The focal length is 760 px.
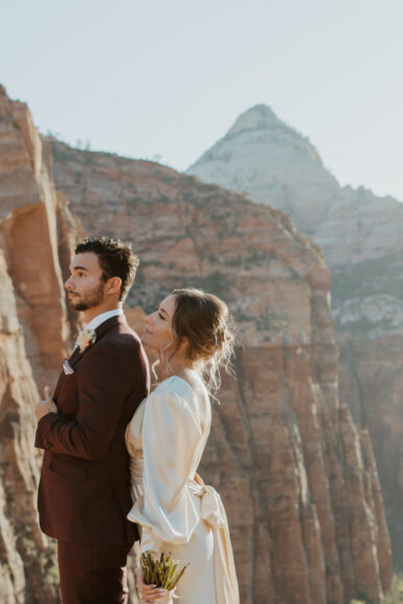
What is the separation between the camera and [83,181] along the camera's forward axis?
41430 mm

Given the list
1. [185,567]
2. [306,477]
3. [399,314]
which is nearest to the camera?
[185,567]

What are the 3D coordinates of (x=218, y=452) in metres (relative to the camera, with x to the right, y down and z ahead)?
(0.70, 6.26, 31.24)

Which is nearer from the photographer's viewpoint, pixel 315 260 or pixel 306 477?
pixel 306 477

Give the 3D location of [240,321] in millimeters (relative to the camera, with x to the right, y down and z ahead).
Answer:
(1783, 936, 35135)

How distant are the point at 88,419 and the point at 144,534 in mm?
547

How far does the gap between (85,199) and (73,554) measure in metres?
37.9

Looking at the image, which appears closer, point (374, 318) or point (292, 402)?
point (292, 402)

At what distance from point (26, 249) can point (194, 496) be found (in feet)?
49.3

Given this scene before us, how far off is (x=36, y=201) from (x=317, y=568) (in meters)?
21.9

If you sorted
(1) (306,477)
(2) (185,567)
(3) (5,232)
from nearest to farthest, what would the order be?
1. (2) (185,567)
2. (3) (5,232)
3. (1) (306,477)

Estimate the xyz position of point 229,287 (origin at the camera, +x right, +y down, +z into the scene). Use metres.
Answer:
(1.37, -0.67, 37.06)

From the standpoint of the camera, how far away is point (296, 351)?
35.2m

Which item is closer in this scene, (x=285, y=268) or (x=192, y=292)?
(x=192, y=292)

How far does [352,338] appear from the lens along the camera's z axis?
60.9 metres

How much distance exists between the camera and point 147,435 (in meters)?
3.18

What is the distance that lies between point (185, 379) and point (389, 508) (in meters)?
53.5

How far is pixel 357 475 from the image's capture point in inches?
1441

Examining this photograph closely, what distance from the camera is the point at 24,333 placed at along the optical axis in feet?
58.7

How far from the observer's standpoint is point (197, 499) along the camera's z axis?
3.37 metres

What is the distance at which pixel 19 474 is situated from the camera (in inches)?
632

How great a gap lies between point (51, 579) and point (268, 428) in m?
18.3

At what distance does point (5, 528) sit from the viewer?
589 inches
